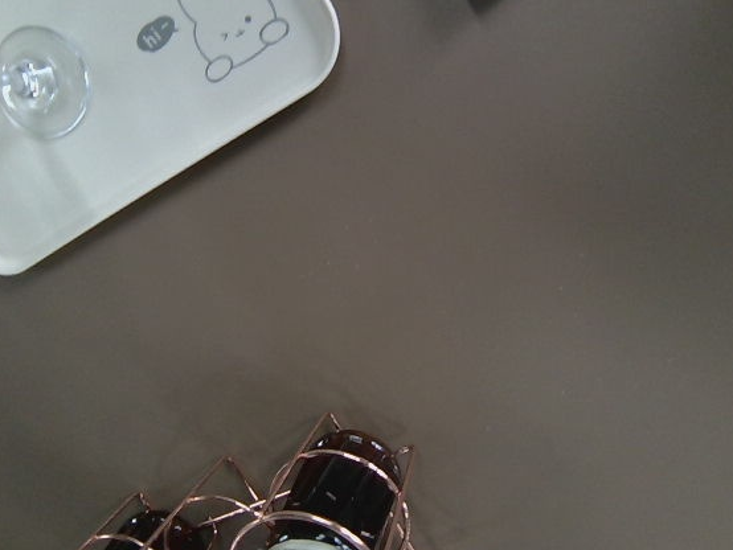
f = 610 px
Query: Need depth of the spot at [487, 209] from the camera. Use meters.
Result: 0.363 meters
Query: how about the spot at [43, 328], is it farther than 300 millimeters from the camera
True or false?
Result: true
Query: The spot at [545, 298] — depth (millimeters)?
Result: 371 millimeters
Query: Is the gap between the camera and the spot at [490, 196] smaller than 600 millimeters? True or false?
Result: true
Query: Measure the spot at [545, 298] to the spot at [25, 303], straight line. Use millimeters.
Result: 362 millimeters
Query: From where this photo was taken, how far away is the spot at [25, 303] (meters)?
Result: 0.439 meters
